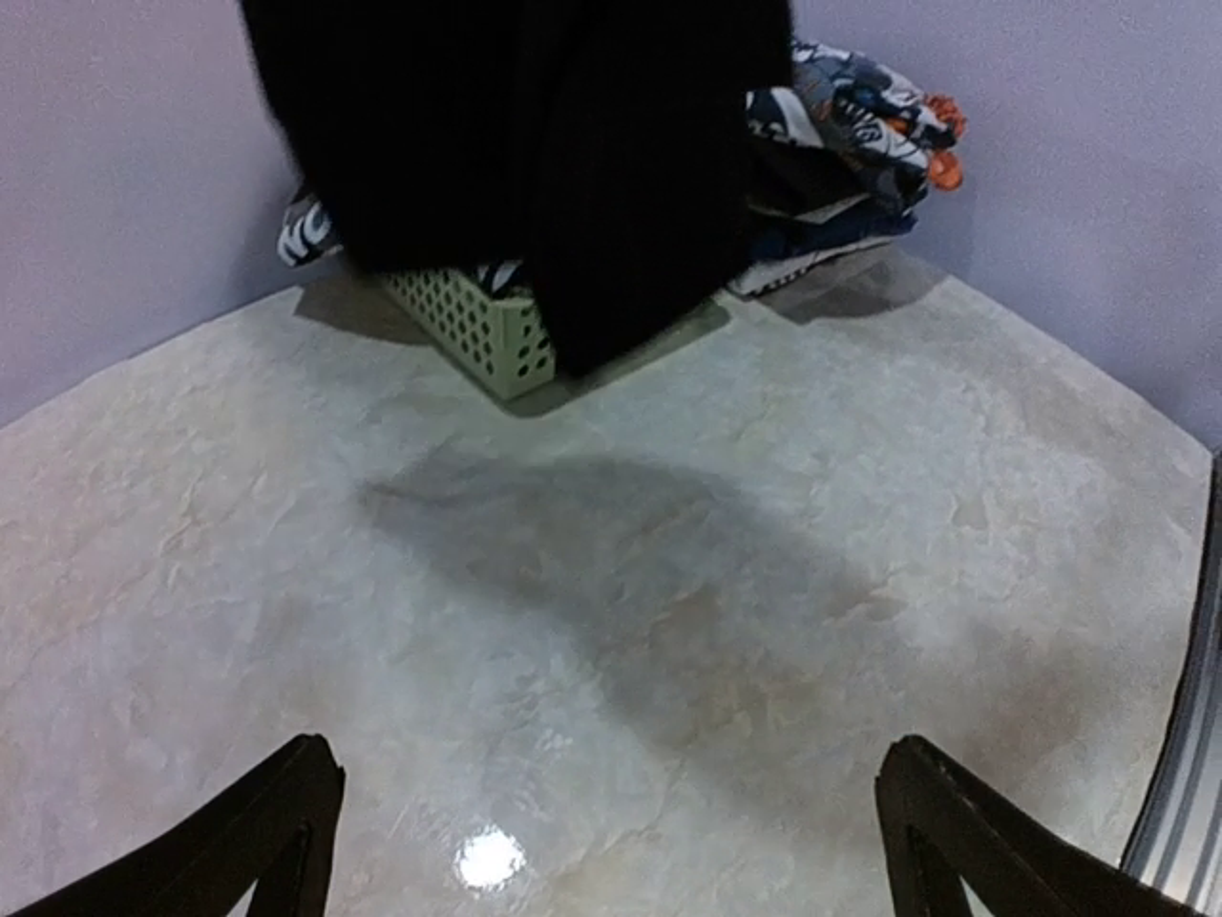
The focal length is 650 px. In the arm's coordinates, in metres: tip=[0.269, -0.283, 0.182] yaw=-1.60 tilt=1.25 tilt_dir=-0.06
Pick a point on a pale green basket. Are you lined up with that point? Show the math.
Pale green basket: pixel (493, 339)
Where the gripper would land if it went straight down: (565, 905)
Offset right in the picture ≈ -0.060 m
Offset up in the picture ≈ 0.292 m
Picture right, in the arm's axes = (cos(yaw), sin(yaw)) = (cos(-1.60), sin(-1.60)) = (-0.029, -1.000)
Picture up, in the arm's axes = (-sin(yaw), cos(yaw)) = (1.000, -0.029)
Move = offset right × picture right + offset up × picture up = -0.060 × (-0.029, -1.000) + 0.292 × (1.000, -0.029) = (0.294, 0.052) m
Goal = tip + move = (0.269, -0.283) + (0.294, 0.052) = (0.563, -0.231) m
Length of the move = √(0.294² + 0.052²) = 0.299 m
Lined up (within 0.02 m)? 0.299 ≥ 0.02, so no
